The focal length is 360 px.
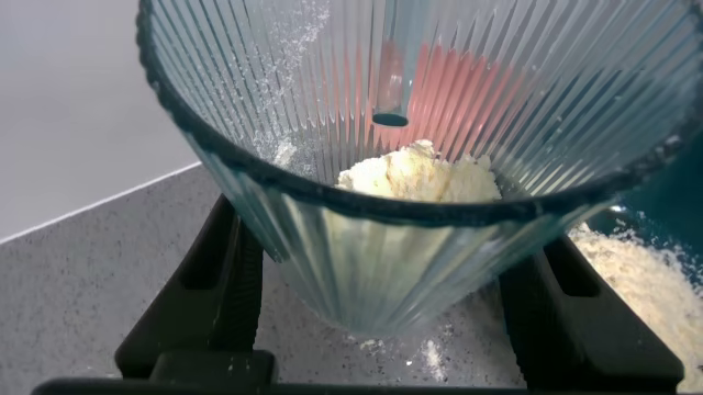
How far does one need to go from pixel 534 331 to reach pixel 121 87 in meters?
0.35

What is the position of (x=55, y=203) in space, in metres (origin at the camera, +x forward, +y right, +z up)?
(0.357, -0.294, -0.007)

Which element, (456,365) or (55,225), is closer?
(456,365)

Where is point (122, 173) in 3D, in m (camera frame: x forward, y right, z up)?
(0.366, -0.231, 0.023)

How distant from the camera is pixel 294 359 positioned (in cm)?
26.9

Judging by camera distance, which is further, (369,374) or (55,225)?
(55,225)

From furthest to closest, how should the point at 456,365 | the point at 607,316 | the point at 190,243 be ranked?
the point at 190,243, the point at 456,365, the point at 607,316

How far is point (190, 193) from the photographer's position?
1.223ft

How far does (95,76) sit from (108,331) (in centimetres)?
21.4

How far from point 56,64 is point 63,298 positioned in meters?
0.20

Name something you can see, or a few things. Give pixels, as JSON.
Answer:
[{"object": "cup", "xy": [328, 99]}]

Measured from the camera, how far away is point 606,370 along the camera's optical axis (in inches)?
2.52

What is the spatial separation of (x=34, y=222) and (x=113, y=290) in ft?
0.43

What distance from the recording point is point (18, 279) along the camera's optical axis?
1.095 feet

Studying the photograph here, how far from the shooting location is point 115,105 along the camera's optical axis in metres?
0.32

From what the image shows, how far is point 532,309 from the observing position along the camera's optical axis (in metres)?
0.09

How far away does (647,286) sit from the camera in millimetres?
258

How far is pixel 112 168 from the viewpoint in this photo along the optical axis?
0.36 meters
